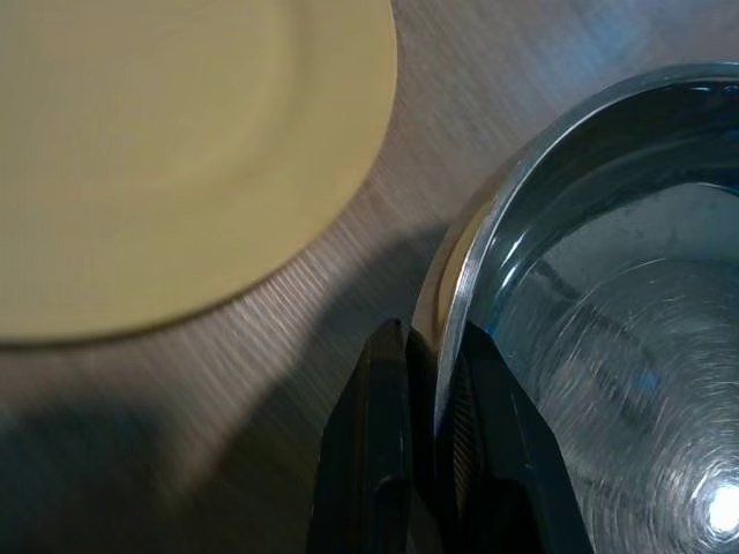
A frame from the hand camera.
**Question:** What distance separates point (168, 330) from the camera? [centimetres] Return JSON.
**Answer:** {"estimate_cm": 13.2}

**Question:** Taking 6.3 cm as the threshold, is point (594, 326) beyond it from the camera? Return JSON.
**Answer:** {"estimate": true}

**Question:** Point (594, 326) from point (684, 19), distance? [centimetres] Return JSON.
**Answer:** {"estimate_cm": 25.1}

